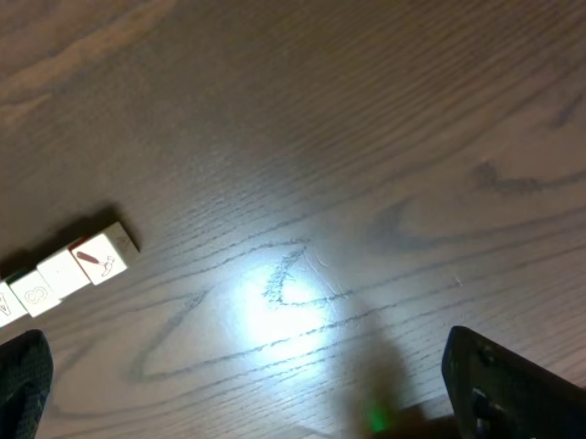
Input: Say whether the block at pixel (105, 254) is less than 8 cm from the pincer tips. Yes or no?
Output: no
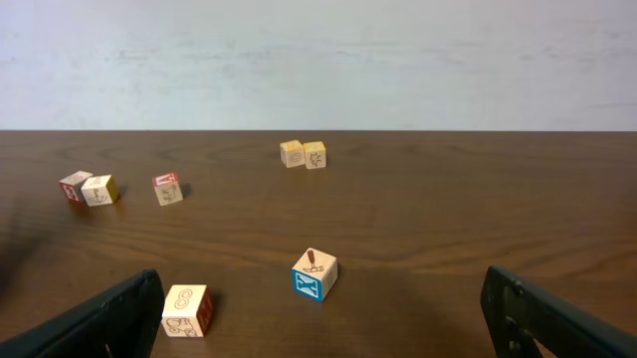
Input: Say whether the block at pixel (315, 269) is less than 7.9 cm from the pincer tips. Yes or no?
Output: no
